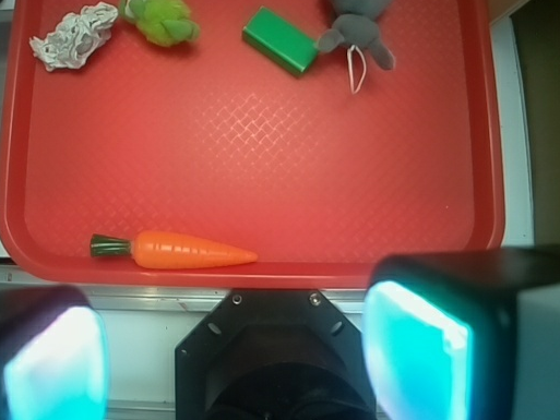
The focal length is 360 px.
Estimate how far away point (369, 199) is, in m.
0.30
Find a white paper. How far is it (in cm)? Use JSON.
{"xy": [74, 35], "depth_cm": 26.4}
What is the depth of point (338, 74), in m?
0.30
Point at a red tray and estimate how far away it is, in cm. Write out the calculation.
Position in the image: (235, 178)
Endpoints: (3, 106), (496, 111)
Apparent size = √((496 − 3)² + (111 − 106)²) = 493 px
Actual size ≈ 41.0 cm
Depth = focal length × actual size / apparent size = 360 × 41.0 / 493 = 29.9 cm
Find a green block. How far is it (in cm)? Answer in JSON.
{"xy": [280, 39], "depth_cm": 29.2}
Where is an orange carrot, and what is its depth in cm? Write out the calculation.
Position in the image: (174, 249)
Endpoints: (90, 244), (256, 259)
Apparent size = √((256 − 90)² + (259 − 244)²) = 167 px
Actual size ≈ 12.8 cm
Depth = focal length × actual size / apparent size = 360 × 12.8 / 167 = 27.6 cm
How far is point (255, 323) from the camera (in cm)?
27.3
